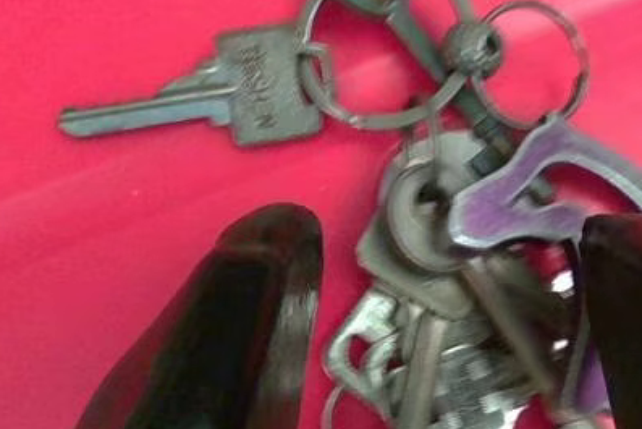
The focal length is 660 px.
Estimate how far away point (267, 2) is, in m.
0.131
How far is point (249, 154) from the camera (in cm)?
12.5
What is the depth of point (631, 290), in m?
0.080
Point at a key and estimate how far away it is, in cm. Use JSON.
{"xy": [244, 88], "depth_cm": 12.1}
